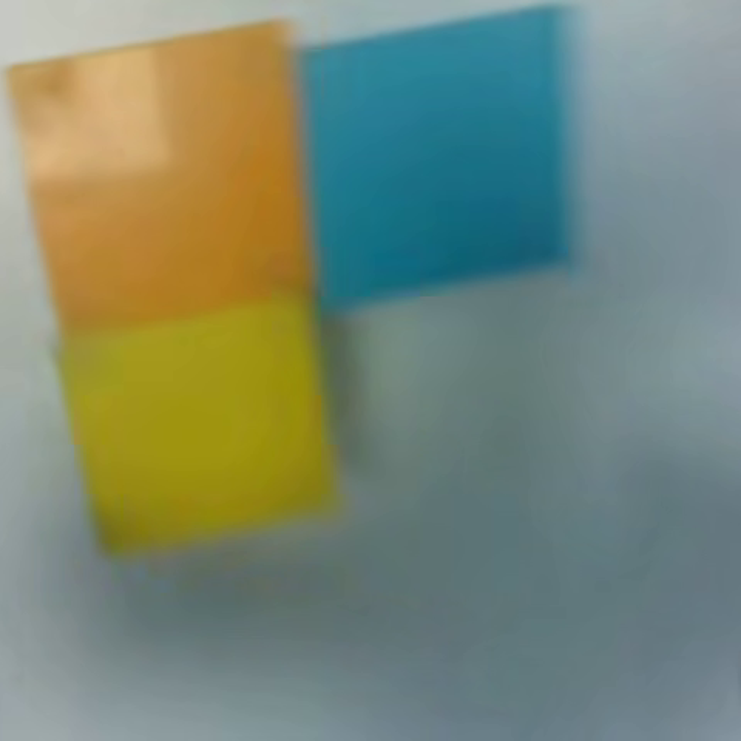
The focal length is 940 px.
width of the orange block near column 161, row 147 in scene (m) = 0.052
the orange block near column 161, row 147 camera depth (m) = 0.180
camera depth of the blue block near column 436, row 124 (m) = 0.180
